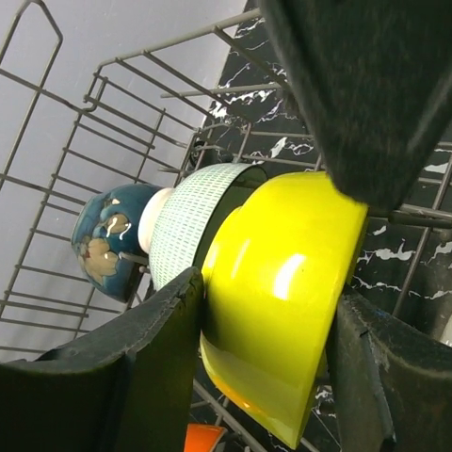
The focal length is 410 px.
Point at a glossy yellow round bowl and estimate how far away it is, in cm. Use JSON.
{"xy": [280, 261], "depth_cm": 12.3}
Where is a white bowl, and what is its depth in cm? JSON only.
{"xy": [216, 188], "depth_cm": 22.6}
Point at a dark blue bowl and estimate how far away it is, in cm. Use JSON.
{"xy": [104, 230], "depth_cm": 35.8}
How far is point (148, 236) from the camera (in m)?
0.26
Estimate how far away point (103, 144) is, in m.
0.52
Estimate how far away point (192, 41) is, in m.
0.59
